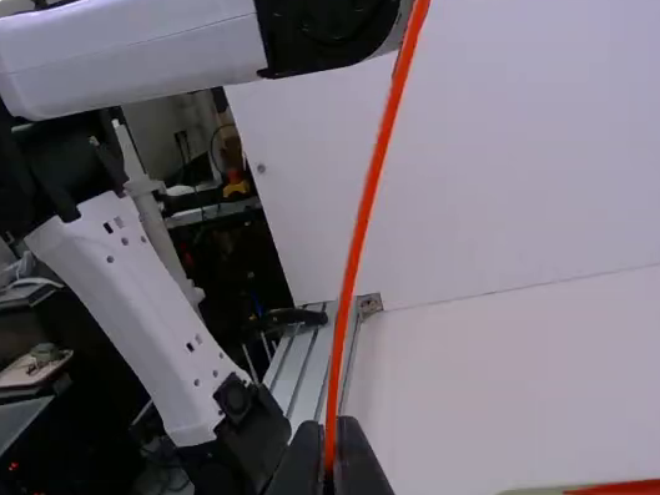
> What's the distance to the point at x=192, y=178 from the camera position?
about 1875 mm
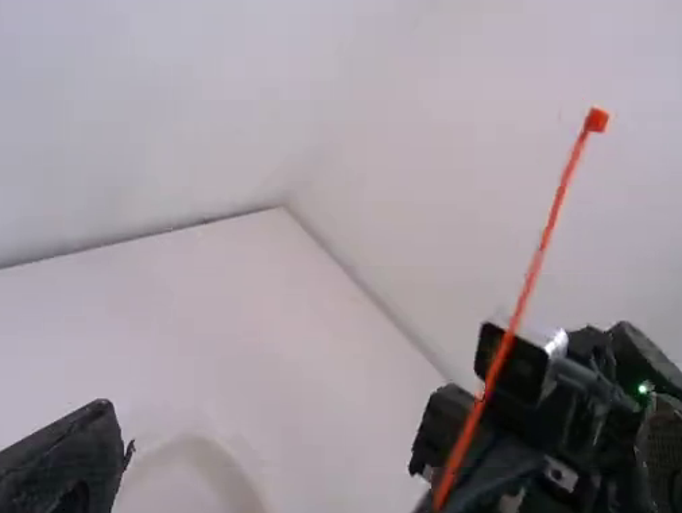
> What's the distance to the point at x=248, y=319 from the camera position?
about 794 mm
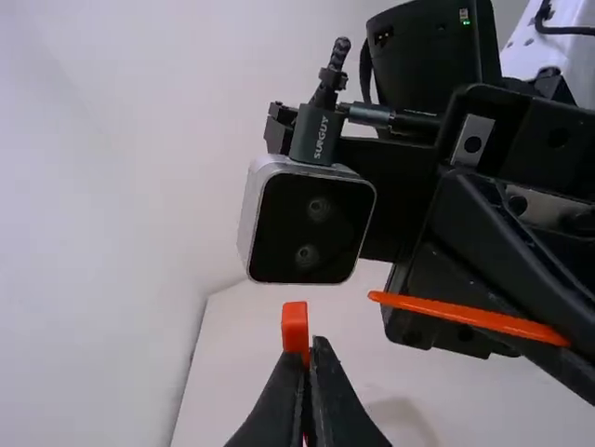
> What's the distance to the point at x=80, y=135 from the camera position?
about 763 mm
